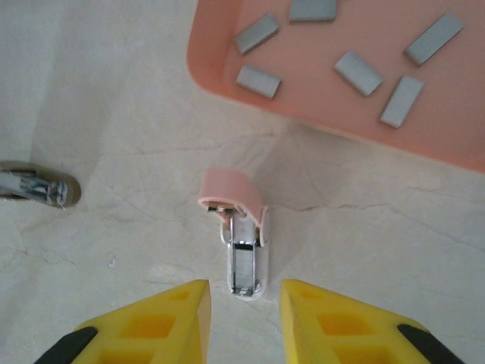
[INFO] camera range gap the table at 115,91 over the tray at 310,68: 40 mm
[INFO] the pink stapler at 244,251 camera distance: 187 mm
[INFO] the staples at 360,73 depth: 172 mm
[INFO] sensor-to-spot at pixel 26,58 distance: 242 mm
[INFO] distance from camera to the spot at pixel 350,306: 71 mm
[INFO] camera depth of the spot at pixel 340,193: 187 mm
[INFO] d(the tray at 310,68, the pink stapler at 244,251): 121 mm
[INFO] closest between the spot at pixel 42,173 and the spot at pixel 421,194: the spot at pixel 421,194
